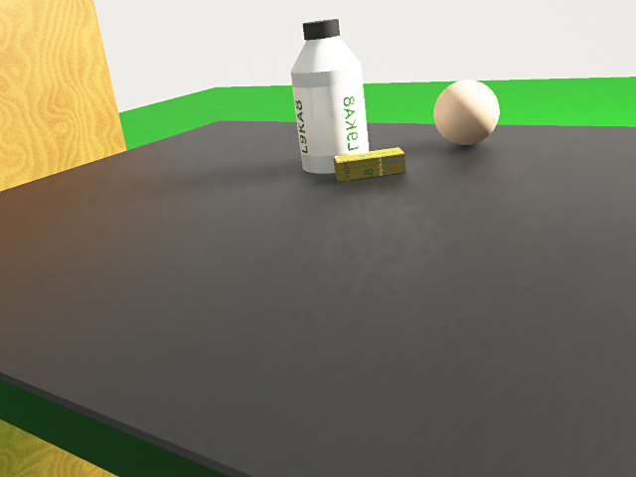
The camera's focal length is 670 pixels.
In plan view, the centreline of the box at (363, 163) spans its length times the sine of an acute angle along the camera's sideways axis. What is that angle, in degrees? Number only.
87

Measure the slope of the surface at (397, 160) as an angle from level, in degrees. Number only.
90

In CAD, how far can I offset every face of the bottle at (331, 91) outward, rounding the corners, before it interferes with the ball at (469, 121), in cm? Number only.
6.3

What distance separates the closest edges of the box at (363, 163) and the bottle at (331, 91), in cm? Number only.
1.1

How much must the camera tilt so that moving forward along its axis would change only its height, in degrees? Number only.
70

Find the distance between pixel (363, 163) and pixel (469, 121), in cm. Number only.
10.8

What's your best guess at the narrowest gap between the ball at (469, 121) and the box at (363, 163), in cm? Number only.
5.7

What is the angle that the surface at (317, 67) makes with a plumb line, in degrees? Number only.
34

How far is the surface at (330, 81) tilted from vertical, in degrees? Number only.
1

